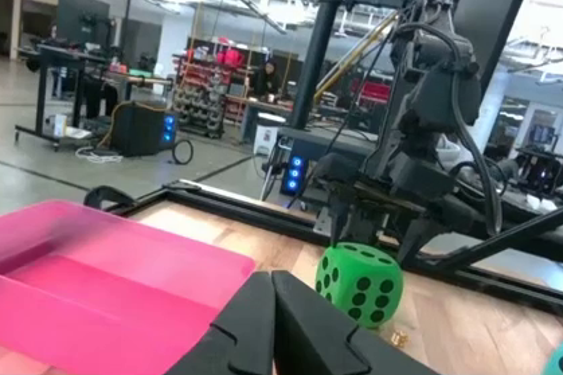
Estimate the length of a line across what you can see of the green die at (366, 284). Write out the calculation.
Physical size: about 10.0 cm
Edges: (324, 253), (396, 306)
Size in the image = sqrt((396 - 324)^2 + (306 - 253)^2) = 89 px
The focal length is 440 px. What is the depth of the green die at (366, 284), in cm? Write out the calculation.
Distance from the camera = focal length * physical size / size in the image = 440 * 10.0 / 89 = 49.4 cm
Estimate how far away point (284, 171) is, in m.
1.21
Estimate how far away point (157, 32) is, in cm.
501.4
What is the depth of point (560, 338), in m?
0.60
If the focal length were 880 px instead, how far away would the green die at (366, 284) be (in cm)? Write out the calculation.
Distance from the camera = focal length * physical size / size in the image = 880 * 10.0 / 89 = 98.9 cm
